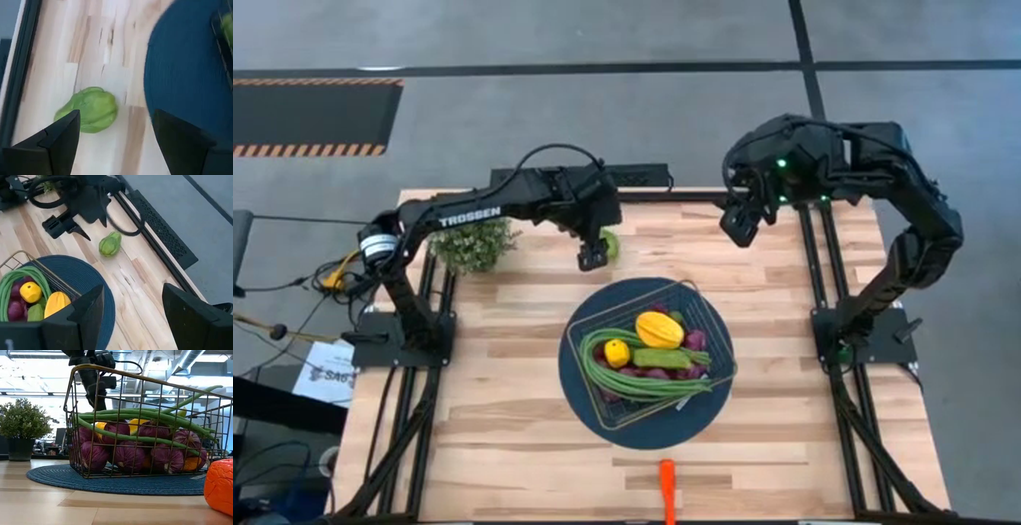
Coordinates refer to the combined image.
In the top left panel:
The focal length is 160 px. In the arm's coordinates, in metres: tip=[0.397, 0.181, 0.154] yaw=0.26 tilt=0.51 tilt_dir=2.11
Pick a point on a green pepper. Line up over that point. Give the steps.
Green pepper: at (88, 109)
Where the gripper would land: (122, 113)
Offset right in the image ≈ -0.044 m
Offset up in the image ≈ 0.006 m
Image right, in the arm's axes = (cos(yaw), sin(yaw)) = (cos(0.26), sin(0.26)) = (0.966, 0.257)
Image up, in the arm's axes = (-sin(yaw), cos(yaw)) = (-0.257, 0.966)
Move = offset right × image right + offset up × image up = -0.044 × (0.966, 0.257) + 0.006 × (-0.257, 0.966) = (-0.044, -0.006) m
Goal = tip + move = (0.397, 0.181) + (-0.044, -0.006) = (0.353, 0.175) m
Length of the move = √((-0.044)² + (-0.006)²) = 0.044 m
Lined up to begin with (within 0.02 m)? 0.044 ≥ 0.02, so no
